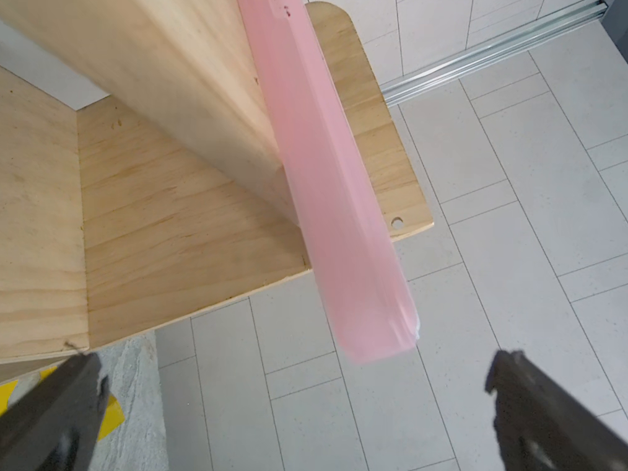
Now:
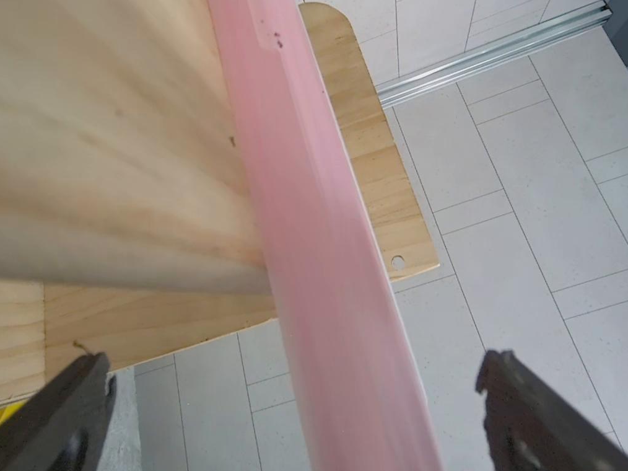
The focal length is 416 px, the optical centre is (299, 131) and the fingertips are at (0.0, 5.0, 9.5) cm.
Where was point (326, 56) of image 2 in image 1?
[331, 47]
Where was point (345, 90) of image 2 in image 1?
[348, 76]
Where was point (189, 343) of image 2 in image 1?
[214, 301]
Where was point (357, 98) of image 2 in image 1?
[358, 83]
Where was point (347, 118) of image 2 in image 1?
[350, 101]
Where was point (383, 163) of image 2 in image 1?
[382, 138]
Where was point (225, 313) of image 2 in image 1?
[246, 274]
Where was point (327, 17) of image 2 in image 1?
[330, 13]
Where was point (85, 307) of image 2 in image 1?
[123, 275]
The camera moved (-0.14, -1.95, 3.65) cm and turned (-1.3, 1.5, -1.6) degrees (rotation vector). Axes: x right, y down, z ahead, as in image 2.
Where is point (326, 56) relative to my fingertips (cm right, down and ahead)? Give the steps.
Match in image 1: (331, 47)
Lens distortion: small, but non-square pixels can throw off triangulation
Estimated depth ≈ 29.3 cm
Right of the camera ≈ 1.9 cm
Down from the camera ≈ -5.0 cm
From the fingertips = (right, down, depth) - fingertips = (1.9, -5.0, 29.3) - (0.0, 5.0, 9.5) = (1.9, -10.0, 19.8) cm
Between the fingers? no
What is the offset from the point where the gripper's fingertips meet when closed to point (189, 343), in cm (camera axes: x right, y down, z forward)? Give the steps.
Match in image 1: (214, 301)
Lens distortion: small
With the camera's turn undone = (214, 301) rotated by (1.3, -1.5, 1.6) degrees = (199, 288)
Parallax in y = 288 - 343 = -55 px
Pixels from centre = 288 - 131 = 157 px
Depth = (focal length × move down - pixels from centre × move ahead) / parallax = (416 × (-1.95) - 157 × 3.65) / (-55) = (-811.2 - 573.05) / (-55) = -1384.25 / (-55) = 25.2 cm
Right of the camera ≈ -6.5 cm
Down from the camera ≈ 11.9 cm
From the fingertips = (right, down, depth) - fingertips = (-6.5, 11.9, 25.2) - (0.0, 5.0, 9.5) = (-6.5, 6.9, 15.7) cm
Between the fingers? no
